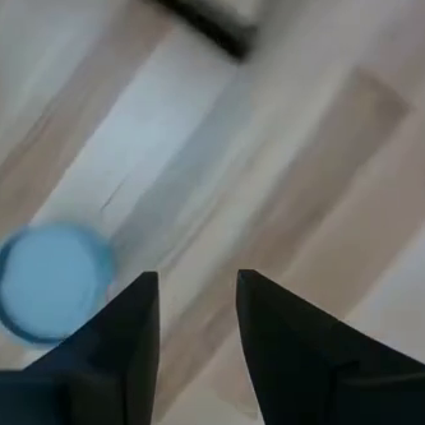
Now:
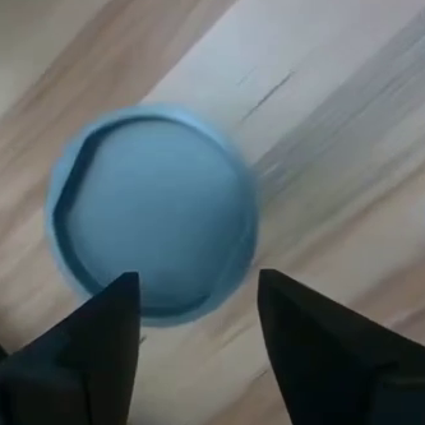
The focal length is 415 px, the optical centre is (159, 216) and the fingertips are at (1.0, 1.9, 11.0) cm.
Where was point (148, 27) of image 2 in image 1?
[33, 171]
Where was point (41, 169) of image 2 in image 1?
out of view
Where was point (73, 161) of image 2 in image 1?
out of view
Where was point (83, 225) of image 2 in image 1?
[8, 299]
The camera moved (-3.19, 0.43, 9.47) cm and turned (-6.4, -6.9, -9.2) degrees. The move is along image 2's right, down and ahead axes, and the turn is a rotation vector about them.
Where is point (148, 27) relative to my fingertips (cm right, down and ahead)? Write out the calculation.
Same point in image 1: (33, 171)
Lens distortion: small
Without the rotation = (33, 171) rotated by (6.4, 6.9, 9.2) degrees = (96, 110)
Shift in y = 110 - 27 = 83 px
Pixels from centre = 110 - 216 = -106 px
Depth = (focal length * move down - pixels from centre * move ahead) / shift = (415 * 0.43 - (-106) * 9.47) / 83 = (178.45 - (-1003.82)) / 83 = 1182.27 / 83 = 14.2 cm
Right of the camera = (x - centre x) * depth / focal length = (148 - 159) * 14.2 / 415 = -0.4 cm
Down from the camera = (y - centre y) * depth / focal length = (27 - 216) * 14.2 / 415 = -6.5 cm
From the fingertips = (right, down, depth) - fingertips = (-0.4, -6.5, 14.2) - (1.0, 1.9, 11.0) = (-1.4, -8.4, 3.2) cm
If I closed now, would that point be between the fingertips? no
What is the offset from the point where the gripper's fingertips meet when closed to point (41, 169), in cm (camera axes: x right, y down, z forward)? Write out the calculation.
Same point in image 1: out of view, so can't triangulate
Depth by eye ≈ 15.8 cm
Right of the camera = (x - centre x) * depth / focal length = (41 - 159) * 15.8 / 415 = -4.5 cm
Down from the camera = (y - centre y) * depth / focal length = (169 - 216) * 15.8 / 415 = -1.8 cm
From the fingertips = (right, down, depth) - fingertips = (-4.5, -1.8, 15.8) - (1.0, 1.9, 11.0) = (-5.5, -3.7, 4.8) cm
If I closed now, would that point be between the fingertips? no
